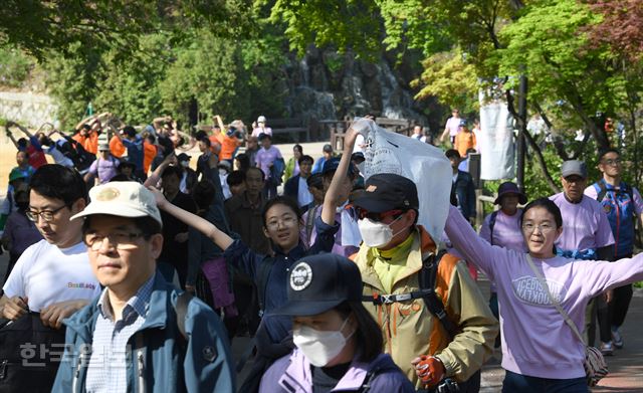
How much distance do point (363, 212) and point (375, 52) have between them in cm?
1455

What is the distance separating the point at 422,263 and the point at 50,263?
1602mm

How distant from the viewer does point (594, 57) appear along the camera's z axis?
1410 cm

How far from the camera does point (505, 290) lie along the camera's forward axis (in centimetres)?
577

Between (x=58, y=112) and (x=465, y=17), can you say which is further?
(x=58, y=112)

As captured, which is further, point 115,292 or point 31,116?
point 31,116

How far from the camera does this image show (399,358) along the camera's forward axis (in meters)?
4.76

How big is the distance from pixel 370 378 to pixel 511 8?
13.6m

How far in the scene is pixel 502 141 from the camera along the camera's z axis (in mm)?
20672

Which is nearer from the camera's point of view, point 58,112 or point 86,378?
point 86,378

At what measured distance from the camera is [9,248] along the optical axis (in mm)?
10352

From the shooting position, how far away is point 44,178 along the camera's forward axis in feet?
16.0

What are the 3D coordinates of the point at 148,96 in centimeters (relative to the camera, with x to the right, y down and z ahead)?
(-677, -388, 4331)

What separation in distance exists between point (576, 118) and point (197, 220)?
13001mm

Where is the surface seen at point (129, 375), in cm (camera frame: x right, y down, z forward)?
(-64, 59, 366)

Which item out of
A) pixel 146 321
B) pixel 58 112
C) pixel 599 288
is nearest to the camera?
pixel 146 321

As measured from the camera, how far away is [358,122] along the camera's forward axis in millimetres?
5762

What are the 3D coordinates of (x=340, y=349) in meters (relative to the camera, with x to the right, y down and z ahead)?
(0.06, 0.46, 3.37)

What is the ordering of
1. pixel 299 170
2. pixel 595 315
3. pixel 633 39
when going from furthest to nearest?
pixel 299 170 → pixel 633 39 → pixel 595 315

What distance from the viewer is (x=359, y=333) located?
11.3 ft

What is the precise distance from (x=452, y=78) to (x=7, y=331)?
22.2 m

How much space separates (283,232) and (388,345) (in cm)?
197

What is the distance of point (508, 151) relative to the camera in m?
20.8
